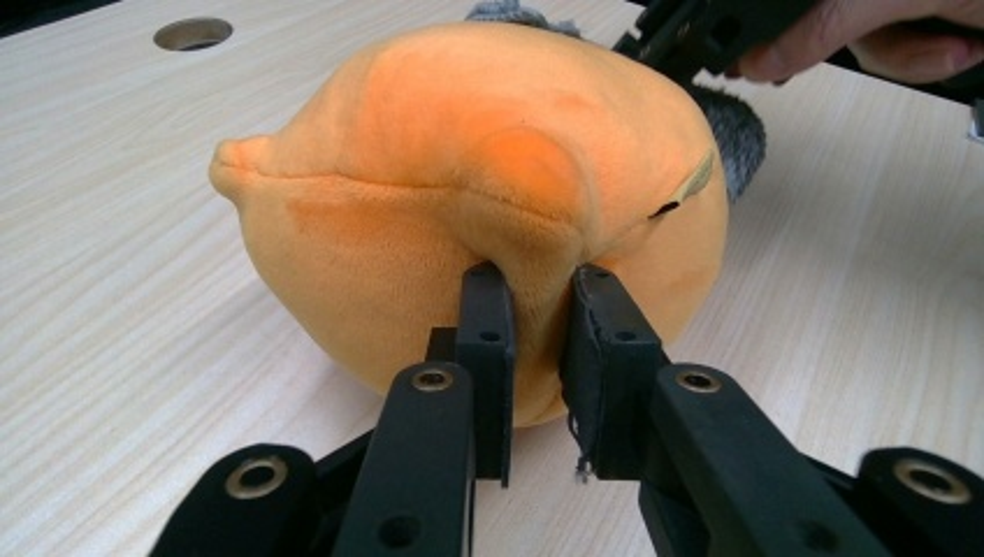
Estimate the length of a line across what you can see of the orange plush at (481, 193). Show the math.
Actual size ≈ 6.4 cm
Edges: (381, 43), (565, 319)
Size in pixels = sqrt((565 - 381)^2 + (319 - 43)^2) = 332 px
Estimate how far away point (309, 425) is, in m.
0.169
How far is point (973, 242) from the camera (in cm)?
23.8
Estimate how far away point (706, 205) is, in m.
0.111
